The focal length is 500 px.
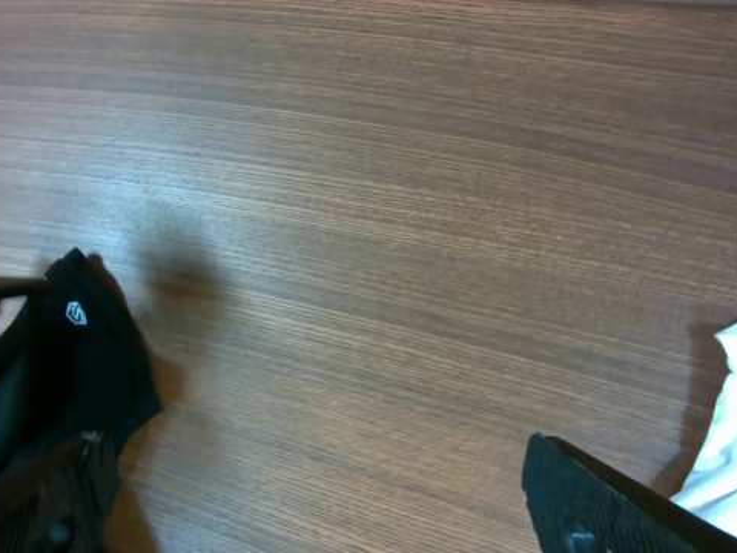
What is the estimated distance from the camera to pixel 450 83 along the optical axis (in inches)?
13.59

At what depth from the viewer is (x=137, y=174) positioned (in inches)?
14.61

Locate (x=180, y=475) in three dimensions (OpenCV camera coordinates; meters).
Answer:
(-0.133, 0.141, 0.341)

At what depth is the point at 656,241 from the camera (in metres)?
0.32

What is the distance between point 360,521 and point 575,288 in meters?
0.20

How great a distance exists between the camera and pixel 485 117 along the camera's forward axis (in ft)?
1.11

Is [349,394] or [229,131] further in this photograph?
[229,131]

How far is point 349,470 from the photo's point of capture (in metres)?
0.33

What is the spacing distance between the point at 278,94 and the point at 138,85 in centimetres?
11.9

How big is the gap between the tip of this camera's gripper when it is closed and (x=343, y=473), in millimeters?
251

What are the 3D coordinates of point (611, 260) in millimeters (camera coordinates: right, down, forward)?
(148, -10, 320)

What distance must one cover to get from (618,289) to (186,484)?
1.024ft

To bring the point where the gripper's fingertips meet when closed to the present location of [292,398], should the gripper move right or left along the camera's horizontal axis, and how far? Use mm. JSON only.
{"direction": "left", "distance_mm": 43}

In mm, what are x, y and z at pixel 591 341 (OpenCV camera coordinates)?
(135, 40, 316)

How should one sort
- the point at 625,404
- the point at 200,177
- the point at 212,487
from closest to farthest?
1. the point at 625,404
2. the point at 212,487
3. the point at 200,177

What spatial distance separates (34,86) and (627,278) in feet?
1.56

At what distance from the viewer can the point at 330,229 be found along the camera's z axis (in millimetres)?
346

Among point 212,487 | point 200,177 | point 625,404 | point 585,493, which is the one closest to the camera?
point 585,493

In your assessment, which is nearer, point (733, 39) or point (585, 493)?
point (585, 493)

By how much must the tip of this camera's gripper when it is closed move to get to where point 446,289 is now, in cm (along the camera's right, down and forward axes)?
(5.9, -2.6, 23.6)

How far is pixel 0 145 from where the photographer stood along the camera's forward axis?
0.39 metres

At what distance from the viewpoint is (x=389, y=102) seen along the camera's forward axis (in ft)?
1.15

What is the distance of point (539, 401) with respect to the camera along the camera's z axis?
1.038ft

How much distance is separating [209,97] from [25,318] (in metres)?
0.20

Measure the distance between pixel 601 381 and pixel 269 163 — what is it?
26.0 centimetres

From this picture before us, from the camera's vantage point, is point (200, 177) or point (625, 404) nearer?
point (625, 404)

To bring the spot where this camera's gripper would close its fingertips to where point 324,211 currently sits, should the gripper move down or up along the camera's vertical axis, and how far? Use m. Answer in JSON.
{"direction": "up", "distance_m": 0.080}
